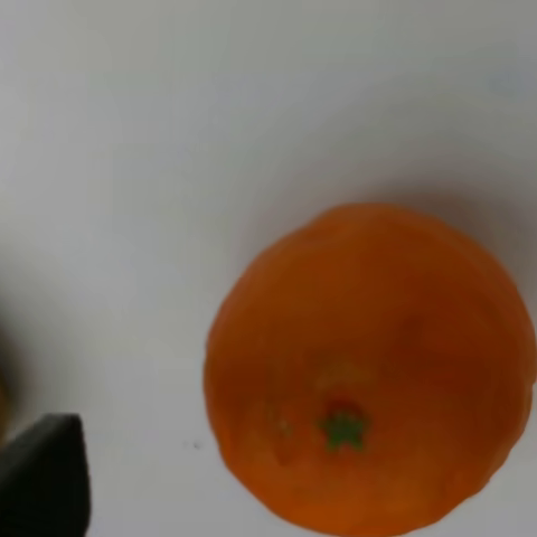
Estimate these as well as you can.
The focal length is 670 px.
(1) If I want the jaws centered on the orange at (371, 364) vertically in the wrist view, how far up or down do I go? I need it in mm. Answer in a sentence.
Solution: In the tool frame, the up-or-down offset from the tool line to the orange at (371, 364) is 8 mm up.
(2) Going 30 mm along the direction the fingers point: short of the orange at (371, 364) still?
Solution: no
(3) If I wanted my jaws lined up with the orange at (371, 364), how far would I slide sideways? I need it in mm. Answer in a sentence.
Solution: Centering the tool tip on the orange at (371, 364) calls for a sideways translation of 9 mm right.
